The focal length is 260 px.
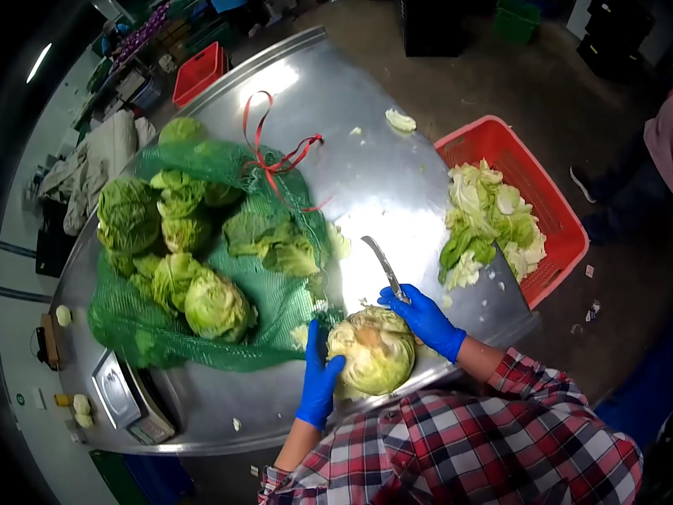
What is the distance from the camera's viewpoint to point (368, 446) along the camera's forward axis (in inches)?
8.24

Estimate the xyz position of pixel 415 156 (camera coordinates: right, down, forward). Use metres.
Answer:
(0.171, -0.212, 0.522)

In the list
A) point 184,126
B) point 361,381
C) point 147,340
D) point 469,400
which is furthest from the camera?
point 184,126

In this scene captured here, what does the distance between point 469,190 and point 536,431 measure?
1.536ft

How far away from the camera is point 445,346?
32.7 centimetres

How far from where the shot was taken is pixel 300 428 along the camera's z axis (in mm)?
327

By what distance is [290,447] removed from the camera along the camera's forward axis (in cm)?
31.5

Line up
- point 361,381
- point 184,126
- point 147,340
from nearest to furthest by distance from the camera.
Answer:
point 361,381, point 147,340, point 184,126

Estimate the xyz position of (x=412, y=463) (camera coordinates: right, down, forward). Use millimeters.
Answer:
(63, 193, 170)

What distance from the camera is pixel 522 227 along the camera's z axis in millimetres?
760

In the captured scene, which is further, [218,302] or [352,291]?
[352,291]

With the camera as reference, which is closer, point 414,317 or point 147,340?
point 414,317

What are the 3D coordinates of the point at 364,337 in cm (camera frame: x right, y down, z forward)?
(3.8, 12.0, 35.5)

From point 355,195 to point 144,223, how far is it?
46.9 cm

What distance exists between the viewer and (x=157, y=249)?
527 mm

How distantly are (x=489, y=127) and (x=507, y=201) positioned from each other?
28.0cm

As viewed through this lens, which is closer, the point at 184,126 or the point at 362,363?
the point at 362,363

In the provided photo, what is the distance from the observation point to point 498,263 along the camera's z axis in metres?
0.44

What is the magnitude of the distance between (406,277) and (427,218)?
12.6 centimetres

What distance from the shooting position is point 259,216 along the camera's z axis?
0.56 meters

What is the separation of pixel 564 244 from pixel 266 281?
3.069ft

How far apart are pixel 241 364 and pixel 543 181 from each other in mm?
983

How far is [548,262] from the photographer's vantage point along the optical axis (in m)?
0.71
